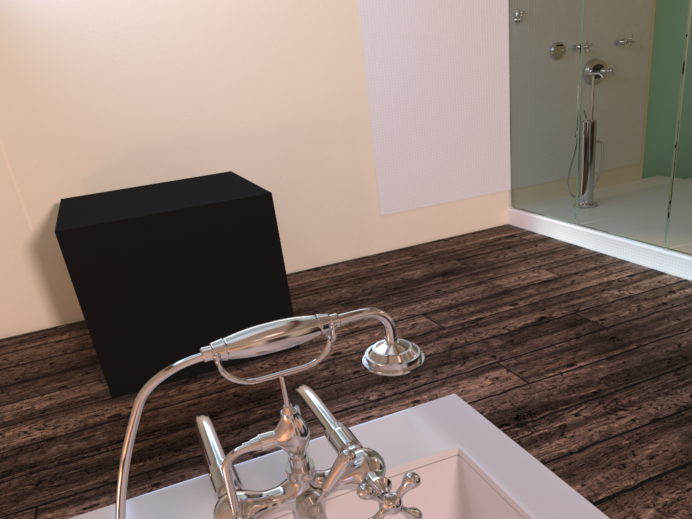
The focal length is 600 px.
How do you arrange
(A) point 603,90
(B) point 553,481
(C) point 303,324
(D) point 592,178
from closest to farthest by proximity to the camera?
1. (C) point 303,324
2. (B) point 553,481
3. (A) point 603,90
4. (D) point 592,178

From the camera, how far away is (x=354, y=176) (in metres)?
3.91

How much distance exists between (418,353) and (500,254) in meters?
3.34

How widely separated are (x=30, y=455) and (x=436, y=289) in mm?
2148

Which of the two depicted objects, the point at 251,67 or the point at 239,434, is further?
the point at 251,67

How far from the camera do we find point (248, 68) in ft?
11.3

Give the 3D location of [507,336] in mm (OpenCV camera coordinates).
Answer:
(752, 245, 2781)

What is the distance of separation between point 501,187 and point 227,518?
13.3ft

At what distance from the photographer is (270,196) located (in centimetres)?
258

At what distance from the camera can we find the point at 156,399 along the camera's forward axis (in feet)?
8.45

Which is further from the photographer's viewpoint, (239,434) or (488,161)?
(488,161)

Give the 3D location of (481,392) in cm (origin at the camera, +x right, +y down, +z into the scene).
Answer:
(53, 43, 235)

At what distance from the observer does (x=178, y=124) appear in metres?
3.40

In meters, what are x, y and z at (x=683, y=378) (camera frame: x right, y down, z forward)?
(1.30, 0.36, 2.30)

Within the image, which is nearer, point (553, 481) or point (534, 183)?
point (553, 481)

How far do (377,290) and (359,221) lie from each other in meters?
0.71

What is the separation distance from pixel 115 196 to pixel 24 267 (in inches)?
33.7

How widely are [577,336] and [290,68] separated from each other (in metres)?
2.21

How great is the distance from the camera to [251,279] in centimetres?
267

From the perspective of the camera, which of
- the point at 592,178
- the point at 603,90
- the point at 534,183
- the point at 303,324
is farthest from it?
the point at 534,183

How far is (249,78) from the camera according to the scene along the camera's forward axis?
3.48m

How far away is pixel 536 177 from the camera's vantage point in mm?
4119

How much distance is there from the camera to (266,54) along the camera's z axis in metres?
3.48
